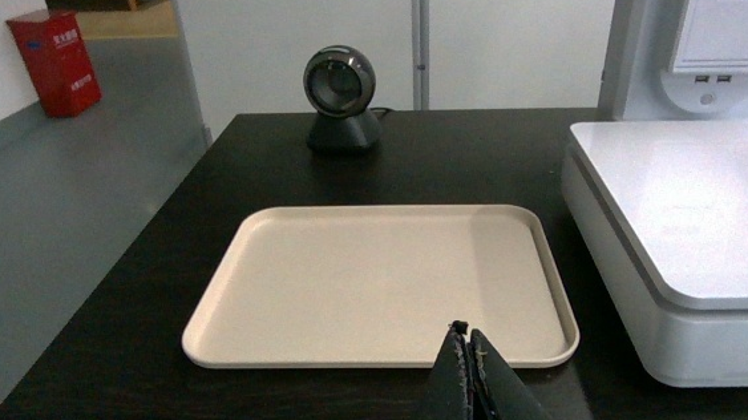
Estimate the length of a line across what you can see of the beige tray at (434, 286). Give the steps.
True size ≈ 30.2 cm
Edge pixels: (207, 288), (560, 285)
Apparent size = √((560 − 207)² + (288 − 285)²) = 353 px
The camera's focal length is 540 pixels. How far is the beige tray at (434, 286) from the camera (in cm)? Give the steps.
Distance = focal length × true size ÷ apparent size = 540 × 30.2 ÷ 353 = 46.2 cm
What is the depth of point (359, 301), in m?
0.46
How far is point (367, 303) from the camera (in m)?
0.46
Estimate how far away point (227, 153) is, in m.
0.72
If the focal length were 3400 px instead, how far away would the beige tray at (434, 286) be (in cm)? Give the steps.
Distance = focal length × true size ÷ apparent size = 3400 × 30.2 ÷ 353 = 290.9 cm
